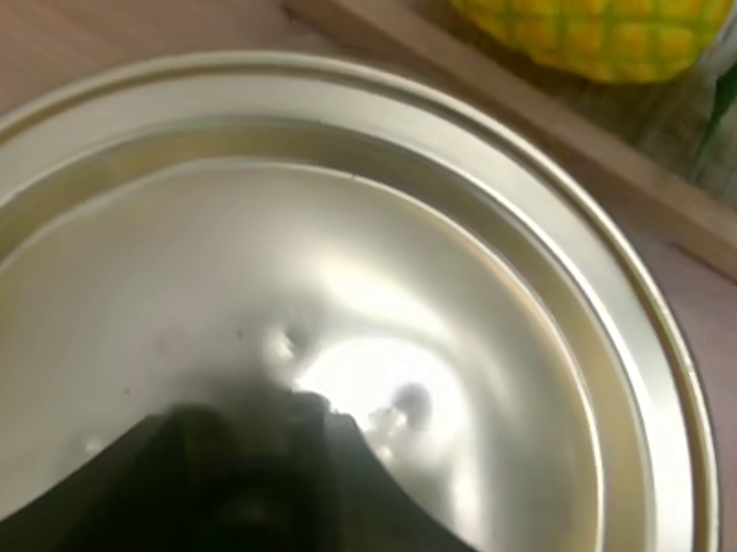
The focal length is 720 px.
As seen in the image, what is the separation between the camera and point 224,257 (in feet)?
0.44

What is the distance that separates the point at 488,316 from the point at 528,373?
0.01 m

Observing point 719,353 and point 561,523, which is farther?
point 719,353

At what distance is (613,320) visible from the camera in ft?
0.44

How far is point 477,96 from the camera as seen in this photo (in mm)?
182

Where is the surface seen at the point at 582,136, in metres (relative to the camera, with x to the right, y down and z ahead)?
(0.053, -0.035, 0.182)

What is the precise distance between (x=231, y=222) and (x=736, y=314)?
157 millimetres

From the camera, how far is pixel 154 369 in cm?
13.6

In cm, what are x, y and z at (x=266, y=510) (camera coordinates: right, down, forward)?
(-1.7, 4.0, 12.0)

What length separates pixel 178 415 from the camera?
136 mm

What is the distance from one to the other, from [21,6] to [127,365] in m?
0.12

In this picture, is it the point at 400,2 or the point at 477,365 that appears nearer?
the point at 477,365

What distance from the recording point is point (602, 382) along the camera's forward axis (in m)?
0.14

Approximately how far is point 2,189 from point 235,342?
0.05 m

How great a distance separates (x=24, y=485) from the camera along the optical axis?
0.13 m

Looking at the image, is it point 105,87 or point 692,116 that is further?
point 692,116

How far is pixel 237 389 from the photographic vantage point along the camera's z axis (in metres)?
0.14
